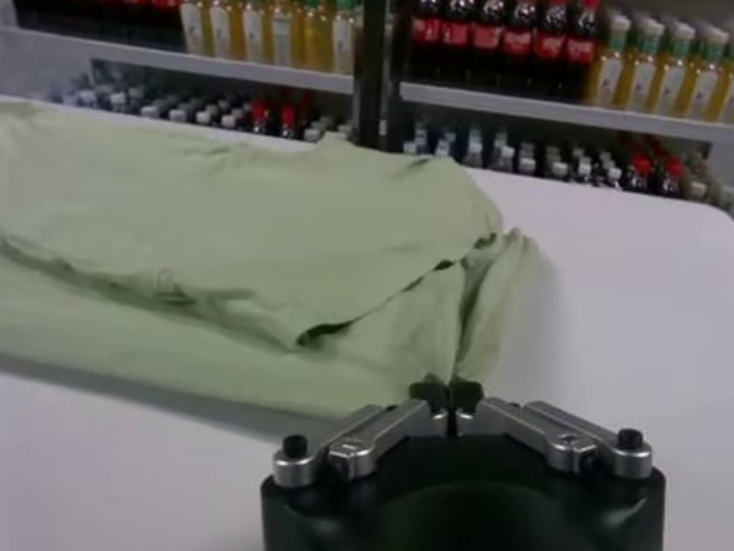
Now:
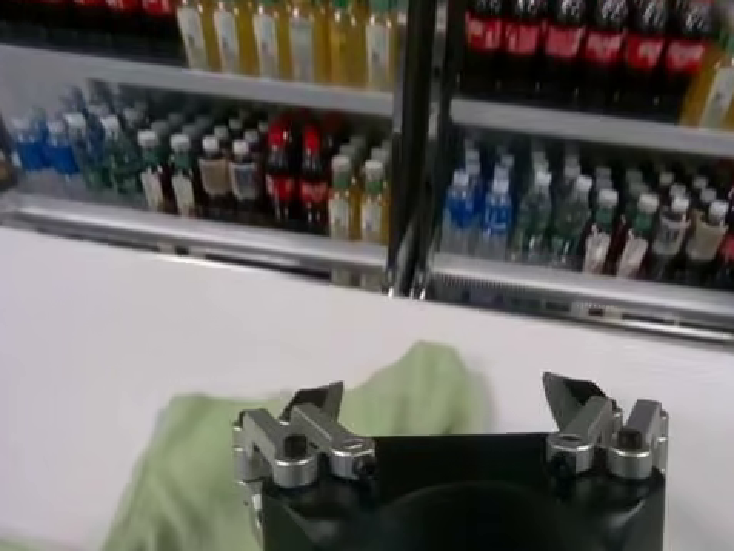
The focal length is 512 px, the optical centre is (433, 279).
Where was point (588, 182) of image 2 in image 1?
[511, 150]
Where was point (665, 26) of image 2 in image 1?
[563, 27]
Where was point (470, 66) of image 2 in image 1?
[415, 56]
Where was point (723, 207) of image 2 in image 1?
[618, 171]
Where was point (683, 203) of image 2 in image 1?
[587, 168]
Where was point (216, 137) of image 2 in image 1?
[207, 112]
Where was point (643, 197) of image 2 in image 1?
[556, 164]
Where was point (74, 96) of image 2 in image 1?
[84, 79]
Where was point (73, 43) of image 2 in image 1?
[91, 30]
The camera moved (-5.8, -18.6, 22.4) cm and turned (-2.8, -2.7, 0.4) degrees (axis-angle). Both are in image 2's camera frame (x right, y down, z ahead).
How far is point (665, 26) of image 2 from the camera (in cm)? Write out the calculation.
Same point in image 1: (563, 27)
Lens distortion: small
With the camera's turn undone = (563, 27) rotated by (2.8, 2.7, -0.4) degrees = (591, -10)
Parallax in x = 591 − 665 = -74 px
Pixels from centre = 591 − 433 = 158 px
Depth = (focal length × move right − pixels from centre × move ahead) / parallax = (512 × (-5.8) − 158 × 22.4) / (-74) = (-2969.6 − 3539.2) / (-74) = -6508.8 / (-74) = 88.0 cm
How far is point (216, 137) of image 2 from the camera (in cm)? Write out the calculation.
Same point in image 1: (207, 112)
Lens distortion: small
With the camera's turn undone = (207, 112) rotated by (2.8, 2.7, -0.4) degrees = (230, 89)
Parallax in y = 89 − 137 = -48 px
Pixels from centre = 89 − 279 = -190 px
Depth = (focal length × move down − pixels from centre × move ahead) / parallax = (512 × (-18.6) − (-190) × 22.4) / (-48) = (-9523.2 − (-4256)) / (-48) = -5267.2 / (-48) = 109.7 cm
